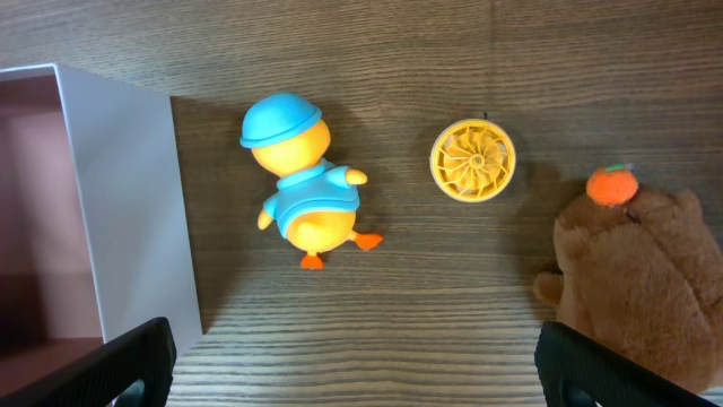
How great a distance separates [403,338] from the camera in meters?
0.270

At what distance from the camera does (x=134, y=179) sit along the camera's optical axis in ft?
0.748

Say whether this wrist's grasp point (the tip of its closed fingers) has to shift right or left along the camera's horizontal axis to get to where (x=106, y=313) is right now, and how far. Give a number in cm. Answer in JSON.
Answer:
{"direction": "left", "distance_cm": 13.7}

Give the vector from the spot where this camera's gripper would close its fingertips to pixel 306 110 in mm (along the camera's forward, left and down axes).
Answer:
(129, 31, -91)

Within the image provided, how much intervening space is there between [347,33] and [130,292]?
0.215m

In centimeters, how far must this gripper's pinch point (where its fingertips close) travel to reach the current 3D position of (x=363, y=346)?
19.4

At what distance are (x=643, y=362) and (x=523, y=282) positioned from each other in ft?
0.274

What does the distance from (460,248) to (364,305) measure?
0.082 metres

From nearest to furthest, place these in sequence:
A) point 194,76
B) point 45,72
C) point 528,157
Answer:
point 45,72, point 528,157, point 194,76

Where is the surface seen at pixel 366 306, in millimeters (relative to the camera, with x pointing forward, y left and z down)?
(271, -6, 77)

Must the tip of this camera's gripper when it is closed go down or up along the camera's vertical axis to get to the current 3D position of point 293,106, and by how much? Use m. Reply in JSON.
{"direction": "up", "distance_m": 0.092}

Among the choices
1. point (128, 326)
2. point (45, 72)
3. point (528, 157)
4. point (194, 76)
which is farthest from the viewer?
point (194, 76)

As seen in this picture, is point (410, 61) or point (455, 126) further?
point (410, 61)

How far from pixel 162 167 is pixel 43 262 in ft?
0.487

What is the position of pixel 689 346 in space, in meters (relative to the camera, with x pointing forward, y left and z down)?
(0.168, -0.153, 0.067)

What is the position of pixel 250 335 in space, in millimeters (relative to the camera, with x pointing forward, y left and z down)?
(285, 84, 104)

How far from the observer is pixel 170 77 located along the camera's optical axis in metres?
0.271

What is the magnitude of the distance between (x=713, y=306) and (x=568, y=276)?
64 millimetres

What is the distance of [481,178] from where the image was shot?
0.228m

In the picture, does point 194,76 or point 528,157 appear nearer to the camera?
point 528,157

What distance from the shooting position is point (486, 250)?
25.6cm

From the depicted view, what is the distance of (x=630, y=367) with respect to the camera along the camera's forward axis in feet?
0.222

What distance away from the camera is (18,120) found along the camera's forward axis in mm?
287

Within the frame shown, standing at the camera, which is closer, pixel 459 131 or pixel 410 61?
pixel 459 131

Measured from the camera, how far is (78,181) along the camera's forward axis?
188mm

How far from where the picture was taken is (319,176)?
0.765ft

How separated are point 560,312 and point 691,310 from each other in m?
0.074
